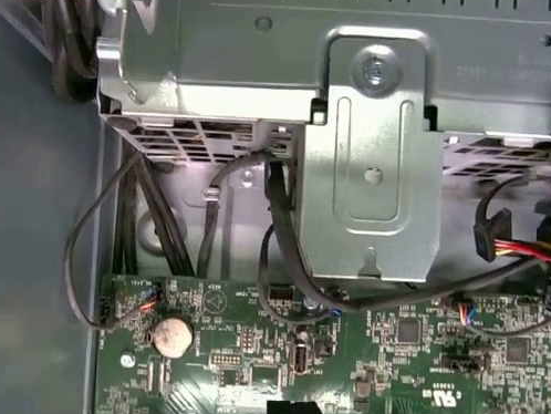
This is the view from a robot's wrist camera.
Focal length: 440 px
### Would you say the surface at (547,365) or the surface at (72,333) is farther from the camera?
The surface at (547,365) is deeper.

### Find the distance between the surface at (170,344) and the camera. I need it in inches. Roughly is fine.
Looks like 9in.

### Who's closer to the camera, the surface at (158,134) or the surface at (315,40)?
Looks like the surface at (315,40).

